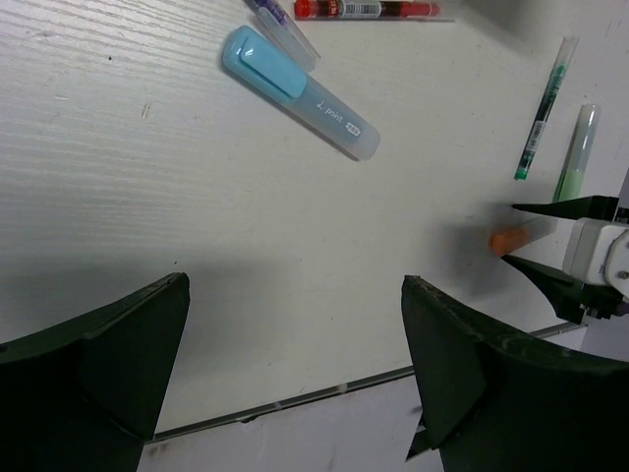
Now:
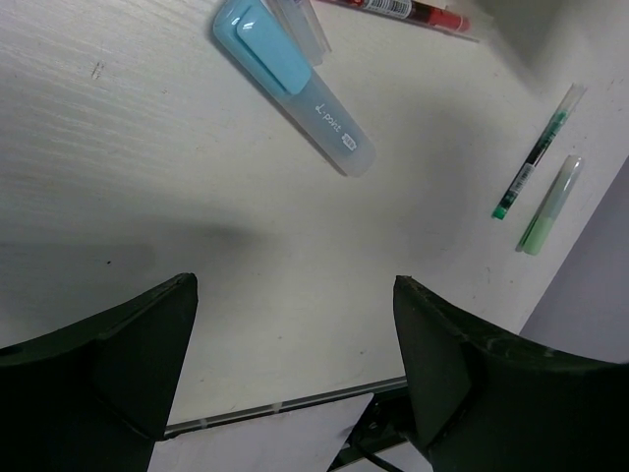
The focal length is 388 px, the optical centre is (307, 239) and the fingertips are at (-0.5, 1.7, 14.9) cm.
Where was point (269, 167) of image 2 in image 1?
[289, 164]
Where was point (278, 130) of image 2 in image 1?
[290, 131]
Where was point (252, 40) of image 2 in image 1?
[254, 63]
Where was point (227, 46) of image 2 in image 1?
[236, 72]
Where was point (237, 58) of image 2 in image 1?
[245, 79]
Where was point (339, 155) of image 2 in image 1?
[347, 143]
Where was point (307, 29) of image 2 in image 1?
[297, 45]
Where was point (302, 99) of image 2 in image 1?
[304, 101]
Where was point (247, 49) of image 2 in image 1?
[252, 70]
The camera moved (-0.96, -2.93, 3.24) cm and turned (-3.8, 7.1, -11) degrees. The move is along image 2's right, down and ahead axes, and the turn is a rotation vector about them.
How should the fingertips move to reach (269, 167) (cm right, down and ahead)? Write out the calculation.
In image 1: (289, 164)
Lens distortion: small
Without the rotation = (289, 164) rotated by (3.8, -7.1, 11) degrees = (258, 129)
Parallax in y = 129 - 167 = -38 px
Pixels from centre = 129 - 239 = -110 px
Depth = (focal length * move down - pixels from centre * move ahead) / parallax = (388 * (-2.93) - (-110) * 3.24) / (-38) = (-1136.84 - (-356.4)) / (-38) = -780.44 / (-38) = 20.5 cm
Right of the camera = (x - centre x) * depth / focal length = (269 - 307) * 20.5 / 388 = -2.0 cm
Down from the camera = (y - centre y) * depth / focal length = (167 - 239) * 20.5 / 388 = -3.8 cm
From the fingertips = (right, down, depth) - fingertips = (-2.0, -3.8, 20.5) - (-0.5, 1.7, 14.9) = (-1.5, -5.5, 5.6) cm
If I closed now, would that point be between the fingertips? no
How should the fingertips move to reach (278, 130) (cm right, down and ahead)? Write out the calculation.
In image 1: (290, 131)
Lens distortion: small
Without the rotation = (290, 131) rotated by (3.8, -7.1, 11) degrees = (265, 96)
Parallax in y = 96 - 130 = -34 px
Pixels from centre = 96 - 239 = -143 px
Depth = (focal length * move down - pixels from centre * move ahead) / parallax = (388 * (-2.93) - (-143) * 3.24) / (-34) = (-1136.84 - (-463.32)) / (-34) = -673.52 / (-34) = 19.8 cm
Right of the camera = (x - centre x) * depth / focal length = (278 - 307) * 19.8 / 388 = -1.5 cm
Down from the camera = (y - centre y) * depth / focal length = (130 - 239) * 19.8 / 388 = -5.6 cm
From the fingertips = (right, down, depth) - fingertips = (-1.5, -5.6, 19.8) - (-0.5, 1.7, 14.9) = (-1.0, -7.3, 4.9) cm
If I closed now, would that point be between the fingertips? no
